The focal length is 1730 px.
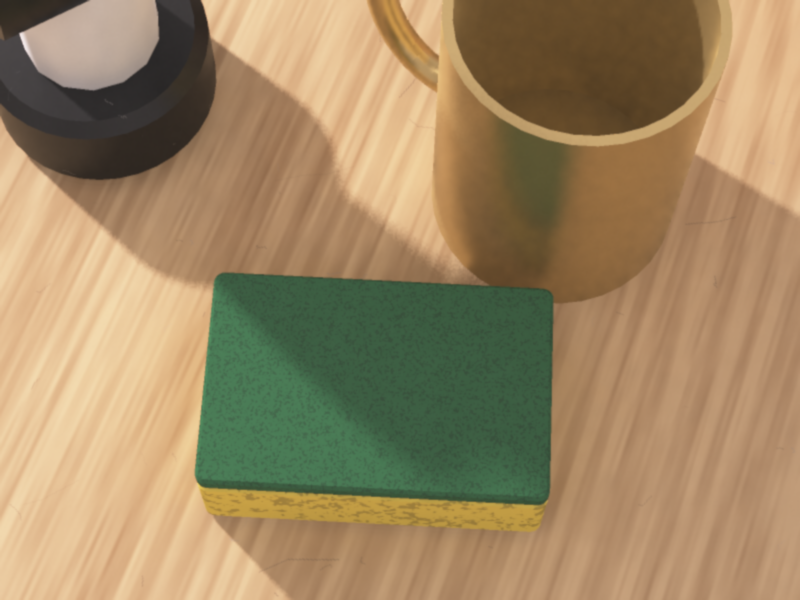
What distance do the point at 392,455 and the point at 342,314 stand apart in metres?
0.04

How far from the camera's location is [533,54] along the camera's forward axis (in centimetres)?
54.5

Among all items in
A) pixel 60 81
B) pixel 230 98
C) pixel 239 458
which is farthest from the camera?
pixel 230 98

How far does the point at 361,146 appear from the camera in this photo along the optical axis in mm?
562

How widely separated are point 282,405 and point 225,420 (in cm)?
1.7

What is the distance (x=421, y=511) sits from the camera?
496 millimetres

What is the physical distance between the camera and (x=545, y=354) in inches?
19.56

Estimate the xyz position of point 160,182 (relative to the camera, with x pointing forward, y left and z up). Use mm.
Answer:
(556, 77, 38)

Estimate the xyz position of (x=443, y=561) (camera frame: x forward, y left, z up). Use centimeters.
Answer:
(50.8, -1.3, -7.7)

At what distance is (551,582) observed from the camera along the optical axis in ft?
1.66

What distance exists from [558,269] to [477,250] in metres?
0.03

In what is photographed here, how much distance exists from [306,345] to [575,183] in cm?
9.2

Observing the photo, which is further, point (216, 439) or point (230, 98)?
point (230, 98)

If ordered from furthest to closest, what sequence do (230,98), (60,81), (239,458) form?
(230,98) > (60,81) > (239,458)

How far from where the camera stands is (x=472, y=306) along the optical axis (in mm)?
503

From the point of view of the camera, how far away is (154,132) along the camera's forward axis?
53.5 cm

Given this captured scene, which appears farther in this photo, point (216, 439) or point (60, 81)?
point (60, 81)

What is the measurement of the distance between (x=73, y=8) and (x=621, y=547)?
22.2 cm

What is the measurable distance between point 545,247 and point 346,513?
9.6 centimetres

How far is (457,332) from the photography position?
1.638 ft

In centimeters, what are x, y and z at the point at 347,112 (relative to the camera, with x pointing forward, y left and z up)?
(56.7, 1.7, 6.1)

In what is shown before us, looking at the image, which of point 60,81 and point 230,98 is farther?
point 230,98

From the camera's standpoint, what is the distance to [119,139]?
53.0cm
